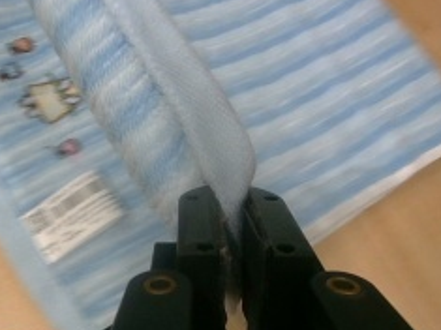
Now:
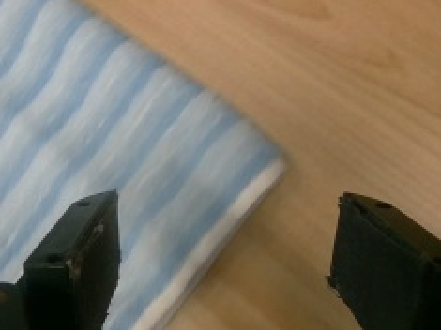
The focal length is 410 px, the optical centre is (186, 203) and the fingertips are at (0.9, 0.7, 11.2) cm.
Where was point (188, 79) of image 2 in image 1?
[432, 58]
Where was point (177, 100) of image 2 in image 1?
[419, 68]
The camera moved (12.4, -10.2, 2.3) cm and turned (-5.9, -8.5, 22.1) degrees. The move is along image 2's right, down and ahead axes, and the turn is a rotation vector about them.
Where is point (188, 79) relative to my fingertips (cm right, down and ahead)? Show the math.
In image 1: (432, 58)
Lens distortion: small
With the camera's turn undone = (432, 58) rotated by (5.9, 8.5, -22.1) degrees = (443, -118)
Parallax in x = 443 - 188 = 255 px
Pixels from centre = 443 - 186 = 257 px
Depth = (focal length * move right - pixels from centre * move ahead) / parallax = (410 * 12.4 - 257 * 2.3) / 255 = (5084 - 591.1) / 255 = 4492.9 / 255 = 17.6 cm
Right of the camera = (x - centre x) * depth / focal length = (188 - 186) * 17.6 / 410 = 0.1 cm
Down from the camera = (y - centre y) * depth / focal length = (79 - 203) * 17.6 / 410 = -5.3 cm
From the fingertips = (right, down, depth) - fingertips = (0.1, -5.3, 17.6) - (0.9, 0.7, 11.2) = (-0.8, -6.0, 6.4) cm
Between the fingers? no
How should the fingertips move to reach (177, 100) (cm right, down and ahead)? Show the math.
In image 1: (419, 68)
Lens distortion: small
With the camera's turn undone = (419, 68) rotated by (5.9, 8.5, -22.1) degrees = (431, -99)
Parallax in x = 431 - 177 = 254 px
Pixels from centre = 431 - 186 = 245 px
Depth = (focal length * move right - pixels from centre * move ahead) / parallax = (410 * 12.4 - 245 * 2.3) / 254 = (5084 - 563.5) / 254 = 4520.5 / 254 = 17.8 cm
Right of the camera = (x - centre x) * depth / focal length = (177 - 186) * 17.8 / 410 = -0.4 cm
Down from the camera = (y - centre y) * depth / focal length = (100 - 203) * 17.8 / 410 = -4.5 cm
From the fingertips = (right, down, depth) - fingertips = (-0.4, -4.5, 17.8) - (0.9, 0.7, 11.2) = (-1.3, -5.2, 6.6) cm
Between the fingers? no
